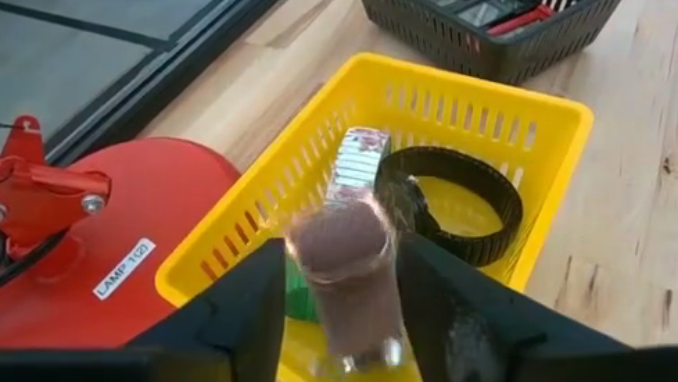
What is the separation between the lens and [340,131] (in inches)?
9.01

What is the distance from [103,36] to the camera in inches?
84.94

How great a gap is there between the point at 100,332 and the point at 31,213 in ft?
0.19

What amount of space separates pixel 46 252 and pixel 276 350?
153mm

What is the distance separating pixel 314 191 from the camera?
0.22 metres

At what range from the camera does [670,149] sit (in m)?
0.24

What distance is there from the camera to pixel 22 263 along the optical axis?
0.18 metres

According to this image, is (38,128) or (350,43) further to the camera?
(350,43)

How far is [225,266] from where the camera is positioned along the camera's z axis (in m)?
0.18

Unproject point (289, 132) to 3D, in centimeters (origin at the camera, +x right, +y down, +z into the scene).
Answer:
(-2.3, -2.6, 19.8)

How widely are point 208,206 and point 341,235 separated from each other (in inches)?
4.89

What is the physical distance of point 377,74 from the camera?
226 millimetres

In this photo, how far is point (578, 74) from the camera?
283mm

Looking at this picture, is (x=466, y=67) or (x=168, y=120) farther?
(x=168, y=120)

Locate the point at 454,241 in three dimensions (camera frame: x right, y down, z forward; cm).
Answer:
(4.8, 2.1, 19.4)

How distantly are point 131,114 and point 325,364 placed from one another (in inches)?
8.53

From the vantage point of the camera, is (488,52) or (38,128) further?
(488,52)

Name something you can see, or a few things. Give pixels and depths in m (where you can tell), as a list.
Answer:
- yellow tray [552, 129]: 0.197 m
- dark ring [452, 203]
- small red rectangle [520, 21]
